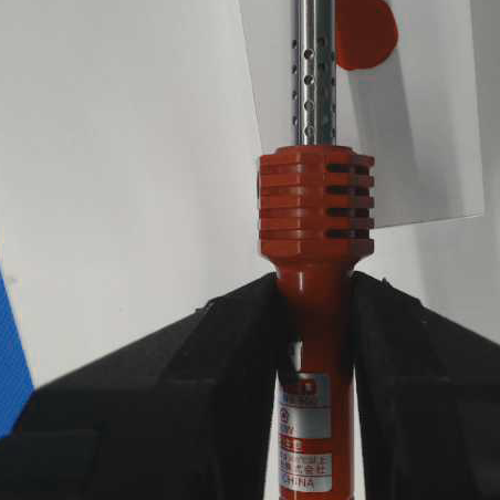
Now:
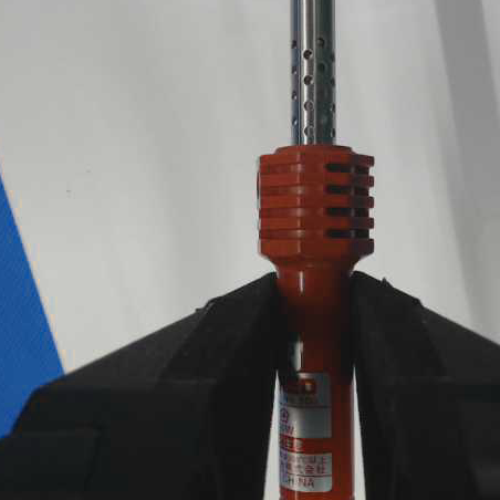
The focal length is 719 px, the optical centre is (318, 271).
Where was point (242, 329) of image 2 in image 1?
on the gripper
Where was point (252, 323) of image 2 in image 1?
on the gripper
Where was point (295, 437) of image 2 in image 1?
moved
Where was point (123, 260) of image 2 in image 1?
hidden
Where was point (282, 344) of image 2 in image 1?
moved
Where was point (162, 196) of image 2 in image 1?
hidden
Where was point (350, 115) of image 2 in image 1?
hidden
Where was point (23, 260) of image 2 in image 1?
hidden
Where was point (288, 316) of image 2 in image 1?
moved
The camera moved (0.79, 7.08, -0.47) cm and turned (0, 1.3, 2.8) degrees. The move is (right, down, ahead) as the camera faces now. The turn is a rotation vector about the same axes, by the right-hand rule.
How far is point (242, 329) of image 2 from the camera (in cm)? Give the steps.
In image 1: it moves with the camera, so can't triangulate
Depth by eye ≈ 10.9 cm
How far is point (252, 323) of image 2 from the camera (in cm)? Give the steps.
In image 1: it moves with the camera, so can't triangulate
Depth by eye ≈ 11.4 cm
